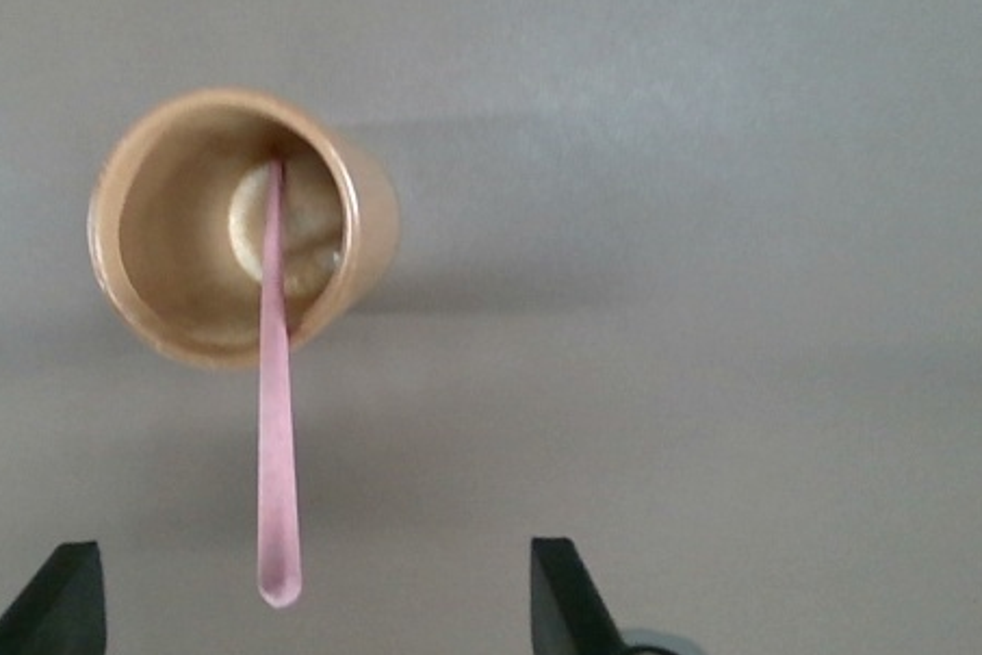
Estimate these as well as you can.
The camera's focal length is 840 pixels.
Q1. Give me the fingertip distance to the cup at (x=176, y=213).
A1. about 7.1 inches

